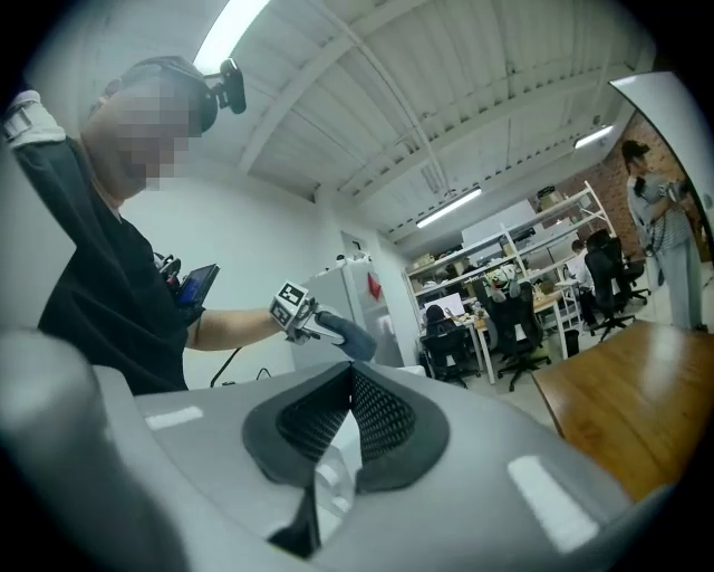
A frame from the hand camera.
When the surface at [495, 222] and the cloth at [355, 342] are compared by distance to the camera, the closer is the cloth at [355, 342].
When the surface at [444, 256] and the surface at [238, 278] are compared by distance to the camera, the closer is the surface at [238, 278].
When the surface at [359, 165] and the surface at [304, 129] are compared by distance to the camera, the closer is the surface at [304, 129].
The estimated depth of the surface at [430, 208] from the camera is 297 centimeters.
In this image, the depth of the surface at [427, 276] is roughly 333 centimeters.
